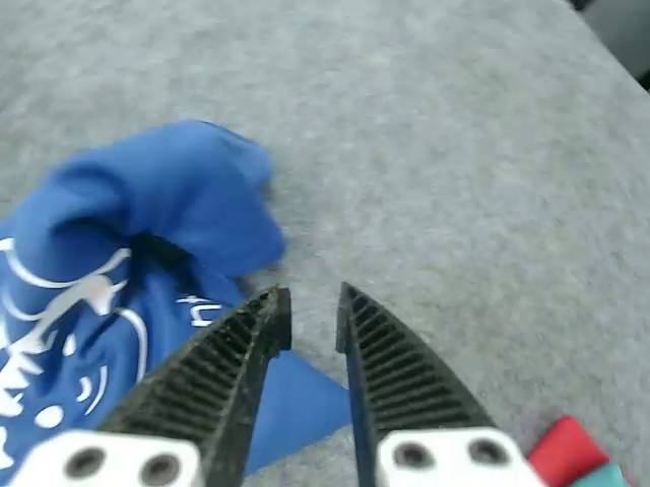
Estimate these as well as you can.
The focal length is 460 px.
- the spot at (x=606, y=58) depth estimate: 12 in
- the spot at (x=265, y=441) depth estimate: 10 in
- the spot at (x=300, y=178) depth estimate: 10 in
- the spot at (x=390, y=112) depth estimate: 11 in
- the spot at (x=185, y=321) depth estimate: 9 in
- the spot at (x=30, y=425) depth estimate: 9 in
